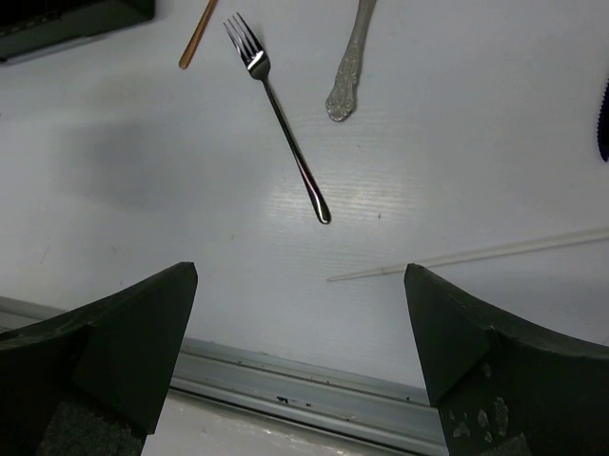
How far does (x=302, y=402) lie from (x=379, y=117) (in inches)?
10.51

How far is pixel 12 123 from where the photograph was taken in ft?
1.655

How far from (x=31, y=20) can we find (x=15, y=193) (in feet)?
0.740

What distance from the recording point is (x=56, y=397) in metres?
0.071

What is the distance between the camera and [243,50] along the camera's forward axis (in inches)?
14.14

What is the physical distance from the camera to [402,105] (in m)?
0.304

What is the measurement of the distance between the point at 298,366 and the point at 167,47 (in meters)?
0.356

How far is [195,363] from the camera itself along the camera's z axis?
390 millimetres

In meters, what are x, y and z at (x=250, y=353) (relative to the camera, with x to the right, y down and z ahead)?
(-0.060, 0.124, 0.360)

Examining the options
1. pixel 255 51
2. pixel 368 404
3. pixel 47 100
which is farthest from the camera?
pixel 47 100

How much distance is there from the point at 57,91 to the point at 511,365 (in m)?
0.574

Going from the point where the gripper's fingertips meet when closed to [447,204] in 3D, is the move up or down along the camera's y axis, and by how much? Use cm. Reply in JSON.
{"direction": "up", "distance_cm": 3.5}

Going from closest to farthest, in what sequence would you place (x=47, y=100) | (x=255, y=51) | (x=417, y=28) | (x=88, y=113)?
(x=417, y=28)
(x=255, y=51)
(x=88, y=113)
(x=47, y=100)

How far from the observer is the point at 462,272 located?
28.5cm

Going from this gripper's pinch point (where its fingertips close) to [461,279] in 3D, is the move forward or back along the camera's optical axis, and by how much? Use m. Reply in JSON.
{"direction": "forward", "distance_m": 0.136}

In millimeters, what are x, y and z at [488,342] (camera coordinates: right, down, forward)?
(37, 25, 78)

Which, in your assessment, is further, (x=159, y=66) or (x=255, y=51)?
(x=159, y=66)

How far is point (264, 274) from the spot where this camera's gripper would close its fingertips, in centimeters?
20.9

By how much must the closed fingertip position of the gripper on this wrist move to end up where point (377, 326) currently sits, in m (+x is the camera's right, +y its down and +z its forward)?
(0.059, 0.065, 0.162)

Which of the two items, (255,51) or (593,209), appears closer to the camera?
(593,209)

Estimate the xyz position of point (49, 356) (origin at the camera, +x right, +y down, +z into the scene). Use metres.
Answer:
(-0.049, 0.024, 0.068)

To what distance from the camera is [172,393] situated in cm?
39.7

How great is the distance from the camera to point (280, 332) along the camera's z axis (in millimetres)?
346

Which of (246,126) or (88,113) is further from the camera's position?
(88,113)

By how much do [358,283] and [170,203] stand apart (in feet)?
0.714

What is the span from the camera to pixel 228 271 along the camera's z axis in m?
0.367

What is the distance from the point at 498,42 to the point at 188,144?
29.5 centimetres
